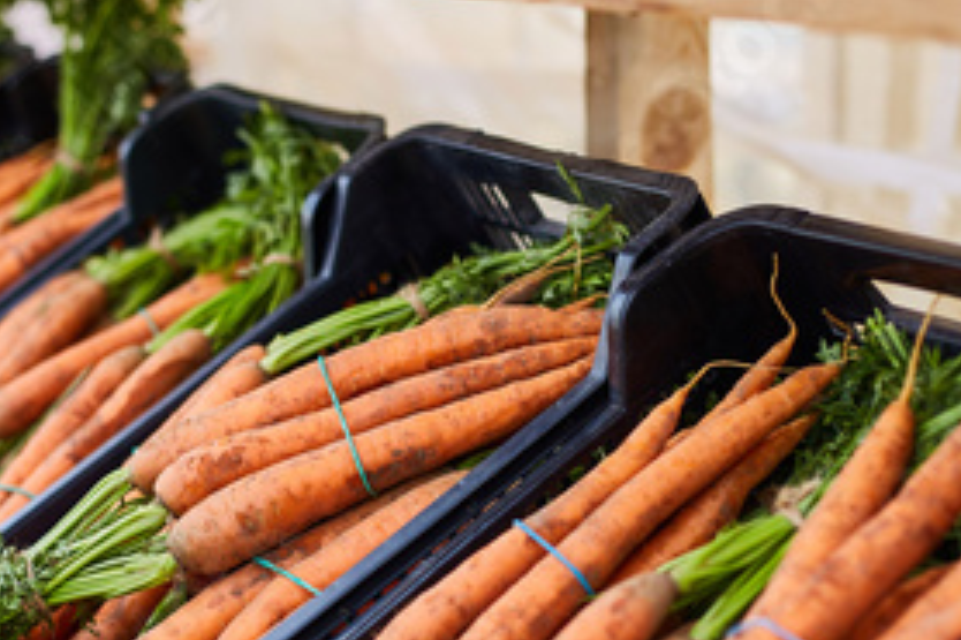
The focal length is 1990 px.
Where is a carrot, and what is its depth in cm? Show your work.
Pixel: (381, 368)
Edge pixels: (157, 451), (596, 313)
Size in the image = sqrt((596 - 157)**2 + (451 - 313)**2) = 460 px
Real size ~ 22.7 cm
Depth = focal length * real size / size in the image = 1990 * 22.7 / 460 = 98.2 cm
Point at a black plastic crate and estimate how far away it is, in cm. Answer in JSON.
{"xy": [343, 268], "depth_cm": 106.3}
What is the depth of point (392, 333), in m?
0.998
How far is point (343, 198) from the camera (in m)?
1.051
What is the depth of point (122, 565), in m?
0.968
